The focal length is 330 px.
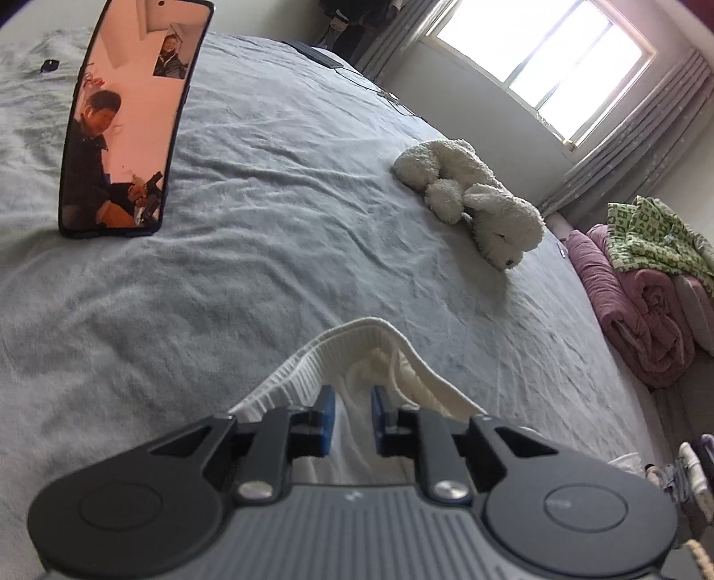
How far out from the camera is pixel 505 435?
3.25 inches

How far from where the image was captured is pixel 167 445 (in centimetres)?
7.2

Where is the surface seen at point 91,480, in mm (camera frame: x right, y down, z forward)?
(-58, 37, 50)

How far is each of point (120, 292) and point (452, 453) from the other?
0.567 ft

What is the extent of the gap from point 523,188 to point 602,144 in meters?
0.720

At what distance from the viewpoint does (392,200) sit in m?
0.413

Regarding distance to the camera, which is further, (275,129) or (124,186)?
(275,129)

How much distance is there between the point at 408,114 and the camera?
44.34 inches

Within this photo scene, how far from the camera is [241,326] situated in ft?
0.599

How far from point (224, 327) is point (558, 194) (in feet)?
7.901

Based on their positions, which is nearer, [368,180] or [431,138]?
[368,180]

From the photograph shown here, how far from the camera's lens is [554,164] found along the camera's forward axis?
6.198ft

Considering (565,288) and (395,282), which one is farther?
(565,288)

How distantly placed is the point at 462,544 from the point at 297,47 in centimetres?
147.6

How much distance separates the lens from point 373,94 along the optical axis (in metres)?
1.035

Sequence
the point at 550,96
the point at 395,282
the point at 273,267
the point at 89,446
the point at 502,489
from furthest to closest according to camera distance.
1. the point at 550,96
2. the point at 395,282
3. the point at 273,267
4. the point at 89,446
5. the point at 502,489

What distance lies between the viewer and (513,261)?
0.509 meters

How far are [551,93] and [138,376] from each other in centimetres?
278.8

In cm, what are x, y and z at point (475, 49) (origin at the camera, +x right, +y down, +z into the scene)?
(90.2, -194.8, 174.8)

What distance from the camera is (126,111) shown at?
5.31 inches

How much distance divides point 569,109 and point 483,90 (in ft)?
2.335

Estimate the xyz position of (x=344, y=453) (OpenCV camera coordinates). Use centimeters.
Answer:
(-0.4, 7.4, 16.7)

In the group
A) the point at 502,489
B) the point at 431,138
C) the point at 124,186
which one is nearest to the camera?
the point at 502,489
